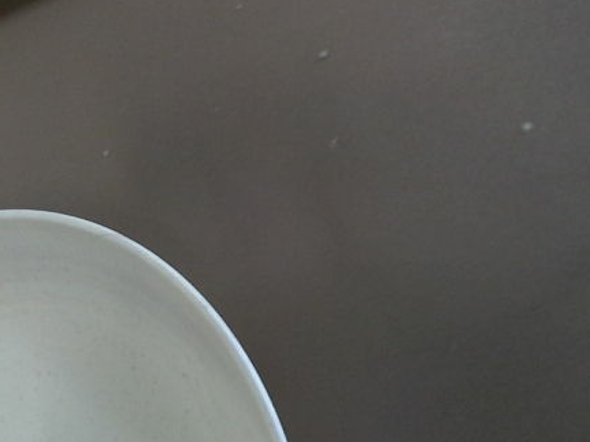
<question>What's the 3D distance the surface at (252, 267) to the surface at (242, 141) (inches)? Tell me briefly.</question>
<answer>About 2.0 inches, straight-line.</answer>
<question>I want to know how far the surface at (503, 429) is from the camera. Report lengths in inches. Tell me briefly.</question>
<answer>That's 8.1 inches.</answer>
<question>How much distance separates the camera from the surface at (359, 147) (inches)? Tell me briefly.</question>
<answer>Depth: 9.4 inches.</answer>
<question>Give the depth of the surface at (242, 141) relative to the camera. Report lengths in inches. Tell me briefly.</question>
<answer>10.0 inches from the camera.</answer>
